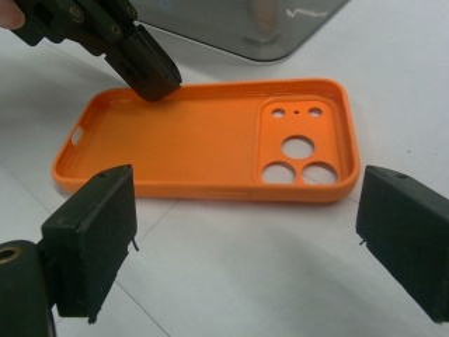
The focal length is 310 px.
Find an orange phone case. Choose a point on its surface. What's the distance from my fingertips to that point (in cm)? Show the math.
Where the fingertips would meet: pixel (242, 191), depth ~ 11.2 cm
Orange phone case: pixel (202, 141), depth ~ 16.8 cm
Ahead = object depth - fingertip depth = 16.8 - 11.2 = 5.6 cm
Right of the fingertips ~ -1.7 cm
Down from the fingertips ~ -2.4 cm
Total distance = sqrt(ahead**2 + right**2 + down**2) = sqrt(5.6**2 + (-1.7)**2 + (-2.4)**2) = 6.3 cm
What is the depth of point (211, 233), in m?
0.137
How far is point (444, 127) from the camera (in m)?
0.155
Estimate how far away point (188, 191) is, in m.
0.142
